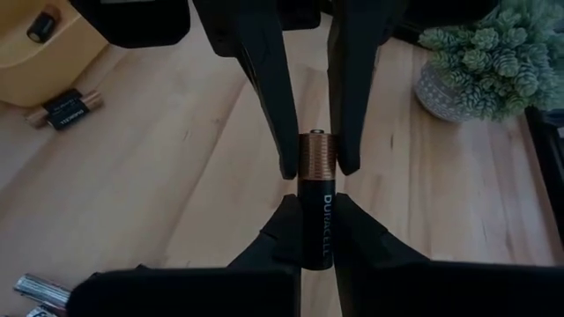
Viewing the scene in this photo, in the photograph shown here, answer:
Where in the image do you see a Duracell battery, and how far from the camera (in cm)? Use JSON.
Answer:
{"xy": [318, 207], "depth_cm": 9.7}

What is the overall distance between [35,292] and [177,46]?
0.900ft

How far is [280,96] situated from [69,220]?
0.223 meters

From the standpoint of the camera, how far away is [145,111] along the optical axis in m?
0.288

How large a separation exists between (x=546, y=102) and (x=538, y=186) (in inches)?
4.88

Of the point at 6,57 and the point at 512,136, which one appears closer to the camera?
the point at 6,57

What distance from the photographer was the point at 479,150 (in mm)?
356

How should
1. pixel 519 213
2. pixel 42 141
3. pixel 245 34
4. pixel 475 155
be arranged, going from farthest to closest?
1. pixel 475 155
2. pixel 519 213
3. pixel 42 141
4. pixel 245 34

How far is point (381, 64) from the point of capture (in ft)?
1.321

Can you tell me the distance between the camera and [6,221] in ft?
0.707

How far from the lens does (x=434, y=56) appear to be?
31.4cm

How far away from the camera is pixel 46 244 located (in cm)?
21.3

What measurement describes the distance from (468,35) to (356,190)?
7.53 inches

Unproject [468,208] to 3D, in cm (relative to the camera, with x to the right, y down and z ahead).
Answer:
(19.8, 5.2, 30.8)

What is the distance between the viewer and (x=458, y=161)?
33.9cm

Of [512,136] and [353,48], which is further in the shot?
[512,136]

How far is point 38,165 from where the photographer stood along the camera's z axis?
241mm

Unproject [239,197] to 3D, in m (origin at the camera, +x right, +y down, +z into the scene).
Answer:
(-0.041, 0.034, 0.262)
